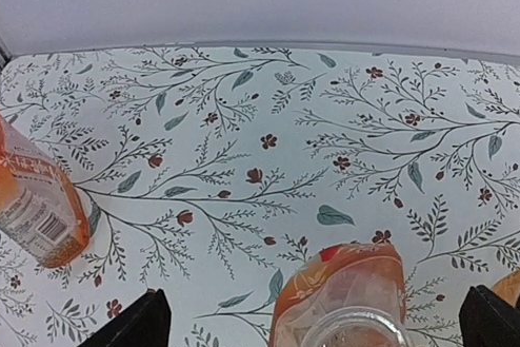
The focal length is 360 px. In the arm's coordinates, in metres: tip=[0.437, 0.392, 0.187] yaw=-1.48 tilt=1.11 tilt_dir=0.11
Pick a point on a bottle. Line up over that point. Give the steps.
Bottle: pixel (21, 190)
Going straight down, the gripper lands at: (317, 324)
Gap right in the image: about -0.202 m
Gap up in the image: about 0.071 m
Image right, in the arm's axes = (cos(yaw), sin(yaw)) = (cos(-1.48), sin(-1.48)) = (0.091, -0.996)
Image up, in the arm's axes = (-sin(yaw), cos(yaw)) = (0.996, 0.091)
Move = gap right * image right + gap up * image up = -0.202 * (0.091, -0.996) + 0.071 * (0.996, 0.091) = (0.052, 0.208) m
New position = tip + move = (0.437, 0.392) + (0.052, 0.208) = (0.489, 0.600) m
Length of the move = sqrt(0.052^2 + 0.208^2) = 0.214 m
Lined up already (within 0.02 m)? 0.214 >= 0.02, so no
